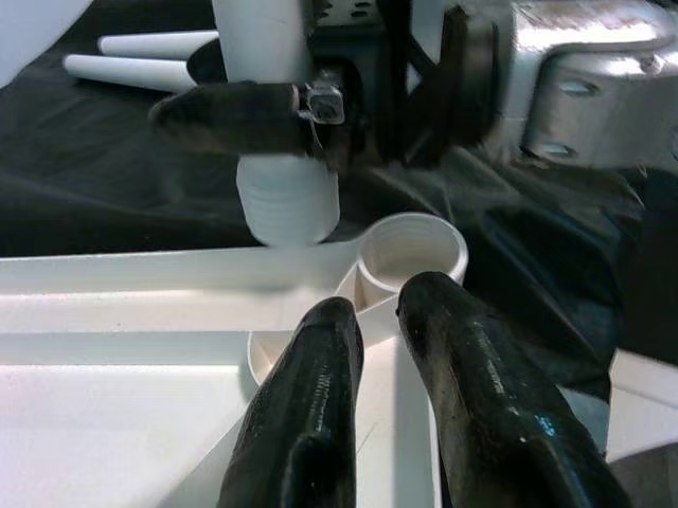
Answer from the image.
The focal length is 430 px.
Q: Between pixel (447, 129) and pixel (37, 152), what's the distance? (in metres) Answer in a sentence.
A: Pixel (447, 129) and pixel (37, 152) are 0.368 metres apart.
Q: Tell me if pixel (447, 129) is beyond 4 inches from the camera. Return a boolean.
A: True
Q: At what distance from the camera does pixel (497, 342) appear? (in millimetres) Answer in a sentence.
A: The camera sees pixel (497, 342) at a depth of 68 millimetres.
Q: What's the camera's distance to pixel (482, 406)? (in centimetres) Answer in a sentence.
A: The range from the camera to pixel (482, 406) is 6.1 centimetres.
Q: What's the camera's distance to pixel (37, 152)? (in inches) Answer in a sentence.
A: Measured from the camera, pixel (37, 152) is 14.2 inches away.
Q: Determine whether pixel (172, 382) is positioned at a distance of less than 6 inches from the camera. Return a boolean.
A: False
